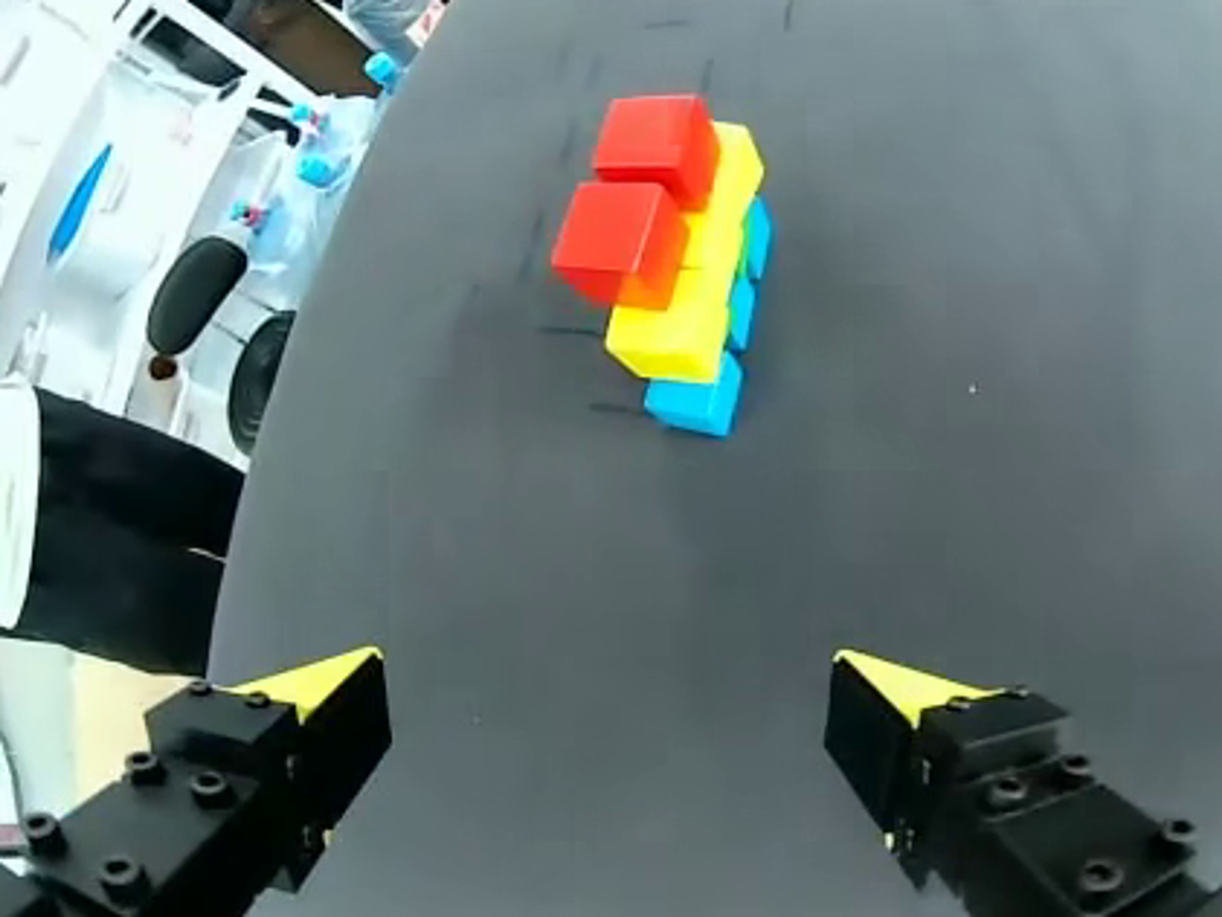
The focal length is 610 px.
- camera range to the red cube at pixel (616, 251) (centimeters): 17
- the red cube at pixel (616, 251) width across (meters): 0.04
